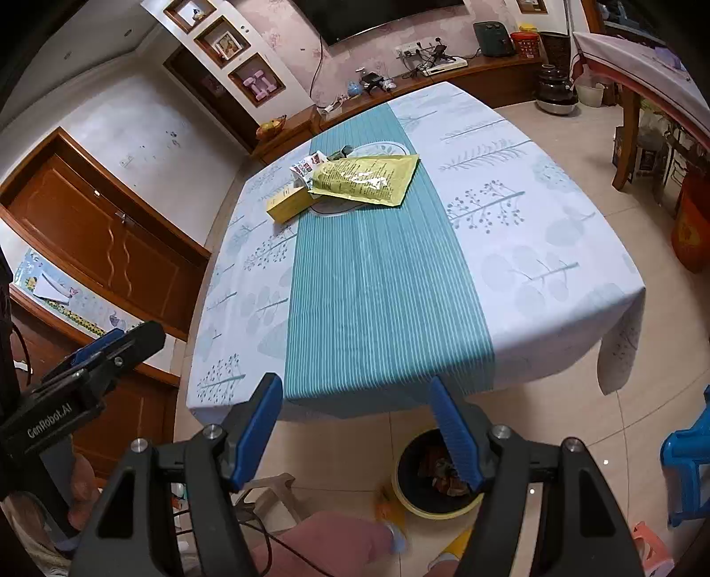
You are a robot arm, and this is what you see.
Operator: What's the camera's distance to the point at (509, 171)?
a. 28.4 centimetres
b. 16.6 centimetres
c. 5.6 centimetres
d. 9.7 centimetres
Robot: a. 28.4 centimetres
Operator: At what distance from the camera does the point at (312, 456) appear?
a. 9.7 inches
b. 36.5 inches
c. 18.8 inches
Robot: b. 36.5 inches
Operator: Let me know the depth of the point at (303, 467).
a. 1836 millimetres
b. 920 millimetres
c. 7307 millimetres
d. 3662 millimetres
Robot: b. 920 millimetres
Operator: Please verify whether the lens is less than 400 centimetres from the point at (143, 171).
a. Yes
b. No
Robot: a. Yes
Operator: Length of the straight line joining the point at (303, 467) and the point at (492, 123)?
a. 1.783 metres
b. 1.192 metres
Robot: b. 1.192 metres
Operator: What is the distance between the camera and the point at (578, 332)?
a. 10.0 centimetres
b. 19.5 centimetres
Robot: b. 19.5 centimetres
